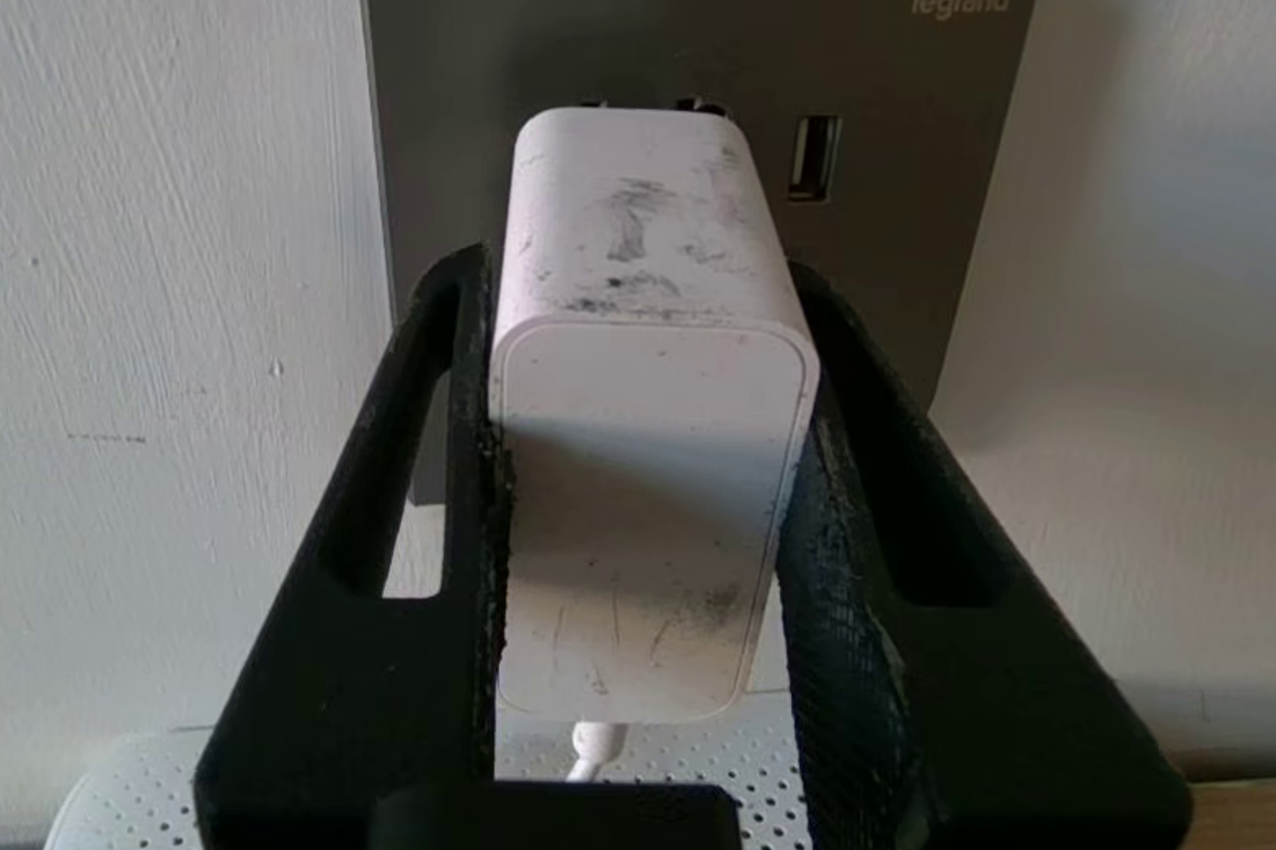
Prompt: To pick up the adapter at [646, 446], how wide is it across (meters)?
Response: ~0.029 meters

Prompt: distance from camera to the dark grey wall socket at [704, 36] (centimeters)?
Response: ~13.9 centimeters

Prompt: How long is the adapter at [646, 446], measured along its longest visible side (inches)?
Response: ~2.8 inches

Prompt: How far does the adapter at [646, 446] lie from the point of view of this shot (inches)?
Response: ~3.9 inches

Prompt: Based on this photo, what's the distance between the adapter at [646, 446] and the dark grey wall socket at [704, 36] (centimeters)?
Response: ~6.5 centimeters

